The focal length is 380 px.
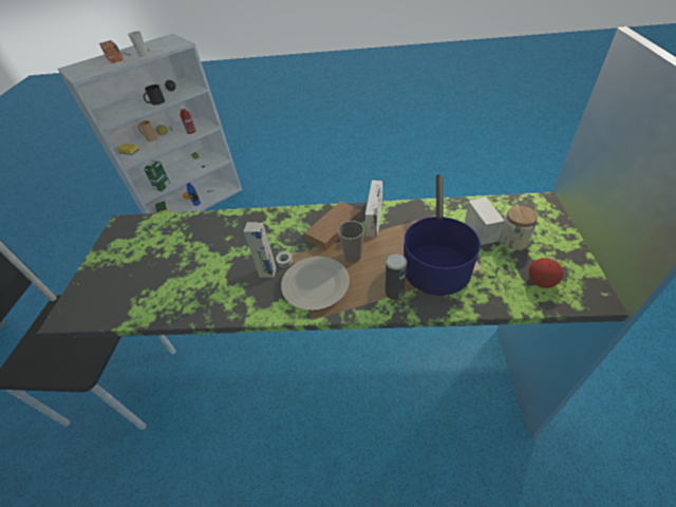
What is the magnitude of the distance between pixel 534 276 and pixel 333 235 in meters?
0.578

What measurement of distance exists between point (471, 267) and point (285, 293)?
507mm

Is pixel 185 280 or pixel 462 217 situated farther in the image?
pixel 462 217

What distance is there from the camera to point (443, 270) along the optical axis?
96.8 cm

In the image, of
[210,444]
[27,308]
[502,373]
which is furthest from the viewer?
[27,308]

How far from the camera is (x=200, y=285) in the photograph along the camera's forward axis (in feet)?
3.746

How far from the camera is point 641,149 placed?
0.892m

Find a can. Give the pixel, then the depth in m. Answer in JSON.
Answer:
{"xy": [395, 276], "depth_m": 0.971}

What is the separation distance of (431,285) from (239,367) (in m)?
1.265

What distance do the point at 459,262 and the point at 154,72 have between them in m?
2.320

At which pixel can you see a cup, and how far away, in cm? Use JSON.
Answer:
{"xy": [353, 244], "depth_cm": 108.7}

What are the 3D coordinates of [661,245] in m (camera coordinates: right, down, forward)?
(0.713, -0.017, 0.844)

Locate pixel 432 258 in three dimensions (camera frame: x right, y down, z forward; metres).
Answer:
(0.281, 0.014, 1.137)

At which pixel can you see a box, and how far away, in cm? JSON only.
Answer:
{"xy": [484, 220], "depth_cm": 111.5}

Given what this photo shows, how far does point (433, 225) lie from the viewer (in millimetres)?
1119

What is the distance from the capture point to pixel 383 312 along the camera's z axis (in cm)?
102.5

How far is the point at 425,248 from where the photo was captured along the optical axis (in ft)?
3.825

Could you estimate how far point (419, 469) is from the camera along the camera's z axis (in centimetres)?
154.4

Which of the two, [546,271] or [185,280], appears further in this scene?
[185,280]

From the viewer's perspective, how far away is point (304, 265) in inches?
45.13
